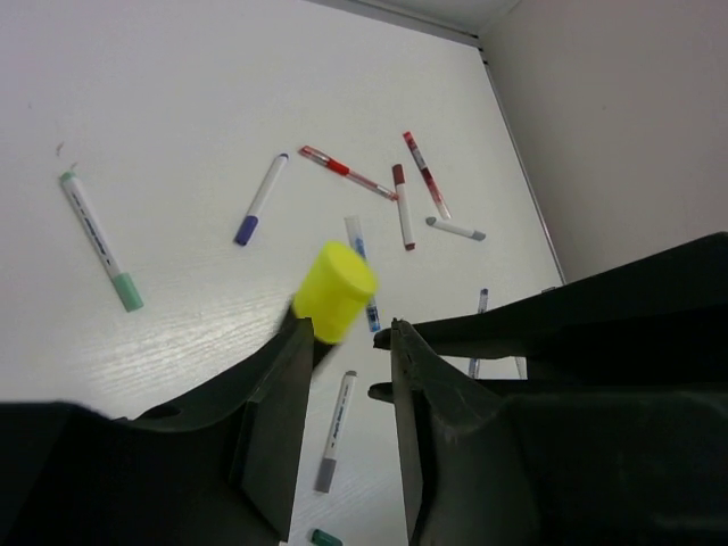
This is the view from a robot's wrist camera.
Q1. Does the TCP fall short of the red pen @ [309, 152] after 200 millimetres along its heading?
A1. Yes.

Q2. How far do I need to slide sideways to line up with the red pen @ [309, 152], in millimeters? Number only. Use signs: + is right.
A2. -59

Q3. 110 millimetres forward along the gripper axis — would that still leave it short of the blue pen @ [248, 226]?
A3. Yes.

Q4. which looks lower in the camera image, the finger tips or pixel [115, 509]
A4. Pixel [115, 509].

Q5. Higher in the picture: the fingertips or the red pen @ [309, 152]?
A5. The red pen @ [309, 152].

